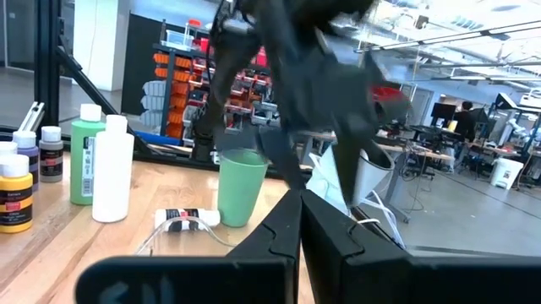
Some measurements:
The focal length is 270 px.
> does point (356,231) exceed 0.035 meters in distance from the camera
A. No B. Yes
B
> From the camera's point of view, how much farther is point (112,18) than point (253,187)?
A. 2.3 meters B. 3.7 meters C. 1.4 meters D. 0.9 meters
B
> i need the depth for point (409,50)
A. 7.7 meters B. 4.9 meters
B
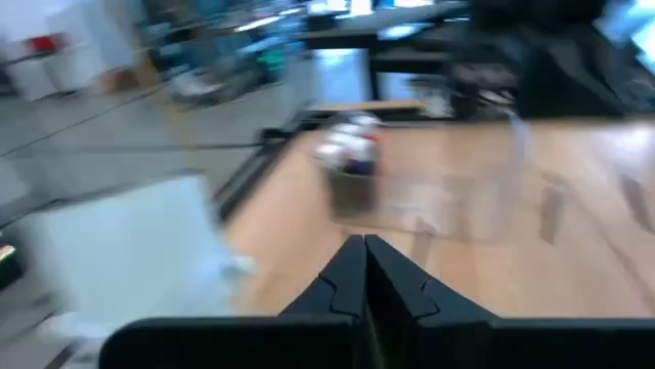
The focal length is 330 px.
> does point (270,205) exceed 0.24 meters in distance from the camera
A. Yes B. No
A
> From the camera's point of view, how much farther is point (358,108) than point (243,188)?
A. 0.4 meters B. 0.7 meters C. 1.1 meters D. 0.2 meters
D
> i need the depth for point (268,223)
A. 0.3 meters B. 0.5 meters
B
